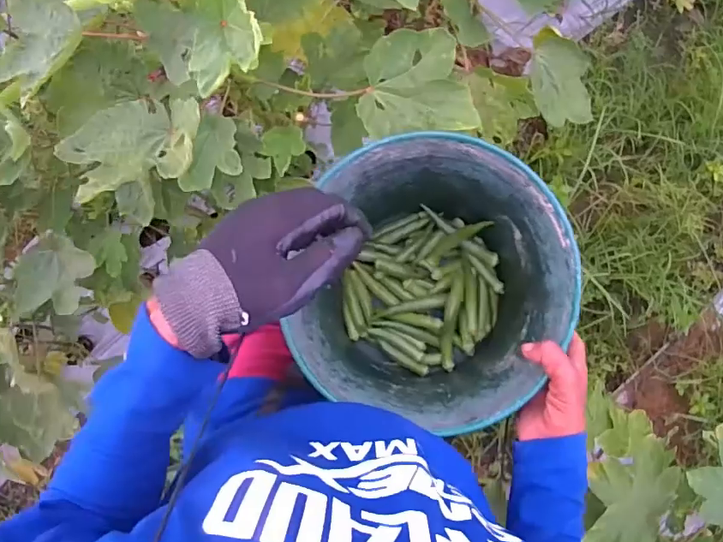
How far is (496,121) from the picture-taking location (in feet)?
2.678

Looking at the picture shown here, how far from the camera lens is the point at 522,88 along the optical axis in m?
0.751

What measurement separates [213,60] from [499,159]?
28.8 cm

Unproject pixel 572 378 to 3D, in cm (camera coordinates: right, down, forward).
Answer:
(19.4, 9.9, 44.9)

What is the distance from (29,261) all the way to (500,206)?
0.615 m

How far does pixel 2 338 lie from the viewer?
1.577 feet

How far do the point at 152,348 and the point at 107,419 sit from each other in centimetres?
6.6

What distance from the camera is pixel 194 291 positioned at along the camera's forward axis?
32.2cm

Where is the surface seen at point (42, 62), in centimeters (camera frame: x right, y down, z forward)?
(-31.9, -21.1, 42.8)

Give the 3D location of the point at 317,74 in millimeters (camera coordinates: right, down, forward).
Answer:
(-63, -291, 738)

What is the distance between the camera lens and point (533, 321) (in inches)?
23.86

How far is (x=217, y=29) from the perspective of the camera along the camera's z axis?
0.392m

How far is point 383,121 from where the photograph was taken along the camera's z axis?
597 millimetres

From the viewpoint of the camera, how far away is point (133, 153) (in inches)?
17.78

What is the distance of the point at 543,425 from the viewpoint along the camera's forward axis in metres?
0.464
